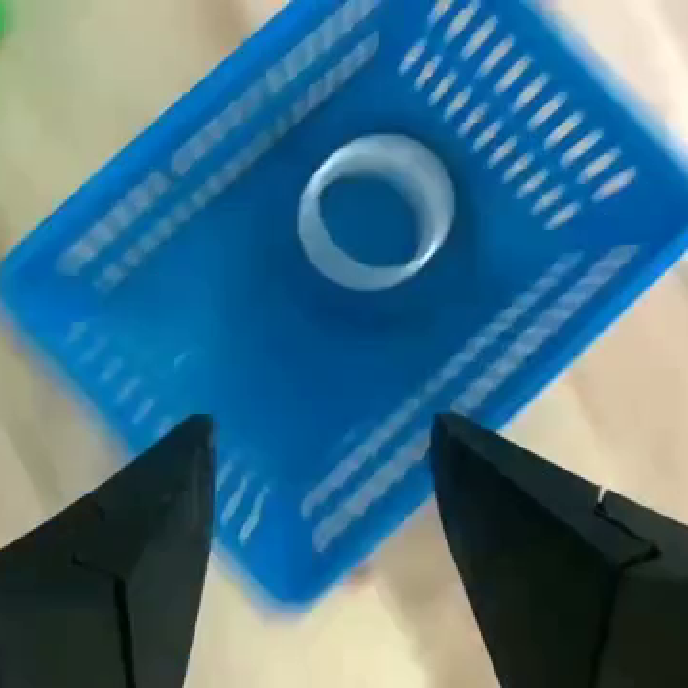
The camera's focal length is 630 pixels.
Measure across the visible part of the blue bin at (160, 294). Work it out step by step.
Real size ≈ 15.1 cm
Edge pixels: (138, 451), (574, 45)
Size in pixels = √((574 - 138)² + (451 - 45)²) = 596 px
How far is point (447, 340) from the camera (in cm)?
20.7
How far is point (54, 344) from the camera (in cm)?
15.7
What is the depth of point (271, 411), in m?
0.207
